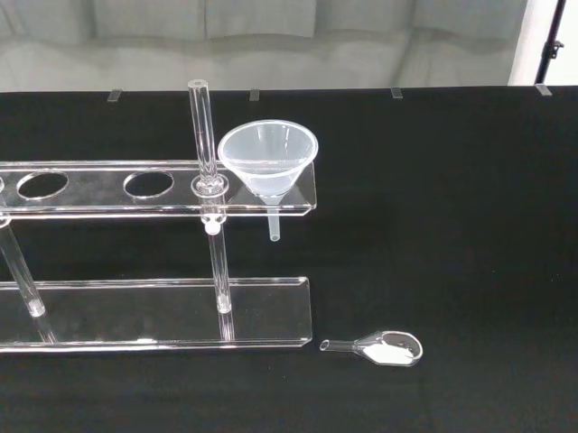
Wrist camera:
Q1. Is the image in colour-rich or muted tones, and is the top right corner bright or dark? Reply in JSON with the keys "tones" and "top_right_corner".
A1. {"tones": "muted", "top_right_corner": "bright"}

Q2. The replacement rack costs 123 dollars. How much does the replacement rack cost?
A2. 123 dollars

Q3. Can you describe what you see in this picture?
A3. A clear plastic rack stands on a black-covered surface with clear lab items in and around it, in front of a pale curtain.

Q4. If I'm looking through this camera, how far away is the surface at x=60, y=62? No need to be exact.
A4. The photo places the surface at x=60, y=62 at a depth of 121 cm.

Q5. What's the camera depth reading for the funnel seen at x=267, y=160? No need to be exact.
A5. From the viewpoint of this photo, the funnel seen at x=267, y=160 is 51 cm away.

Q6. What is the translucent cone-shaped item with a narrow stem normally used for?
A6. Pouring liquids or powders into narrow openings

